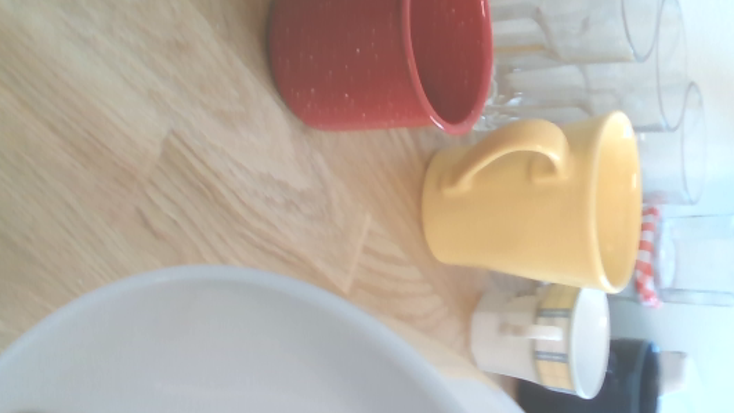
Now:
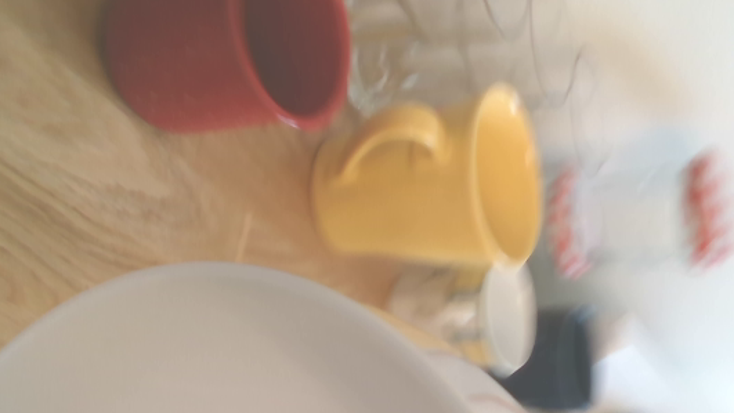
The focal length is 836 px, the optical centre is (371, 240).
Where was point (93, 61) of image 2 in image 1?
[258, 54]
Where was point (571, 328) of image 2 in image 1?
[642, 361]
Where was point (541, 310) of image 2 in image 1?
[612, 341]
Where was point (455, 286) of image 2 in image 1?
[542, 308]
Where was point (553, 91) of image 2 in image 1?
[659, 123]
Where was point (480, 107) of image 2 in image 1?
[604, 126]
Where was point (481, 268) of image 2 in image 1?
[573, 291]
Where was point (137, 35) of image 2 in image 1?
[305, 33]
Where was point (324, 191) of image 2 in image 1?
[434, 200]
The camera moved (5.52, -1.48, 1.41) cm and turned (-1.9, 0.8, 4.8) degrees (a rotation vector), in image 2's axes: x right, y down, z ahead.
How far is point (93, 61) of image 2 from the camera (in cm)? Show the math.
In image 1: (258, 54)
Lens distortion: small
Without the rotation = (258, 54) rotated by (1.9, -0.8, -4.8) degrees = (229, 35)
Disparity in x = 229 - 93 = 136 px
Pixels from centre = 229 - 371 = -142 px
Depth = (focal length * move right - pixels from centre * move ahead) / disparity = (836 * 5.52 - (-142) * 1.41) / 136 = (4614.72 - (-200.22)) / 136 = 4814.94 / 136 = 35.4 cm
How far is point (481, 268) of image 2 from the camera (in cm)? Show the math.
In image 1: (573, 291)
Lens distortion: small
Without the rotation = (573, 291) rotated by (1.9, -0.8, -4.8) degrees = (563, 247)
Disparity in x = 563 - 481 = 82 px
Pixels from centre = 563 - 371 = 192 px
Depth = (focal length * move right - pixels from centre * move ahead) / disparity = (836 * 5.52 - 192 * 1.41) / 82 = (4614.72 - 270.72) / 82 = 4344 / 82 = 53.0 cm
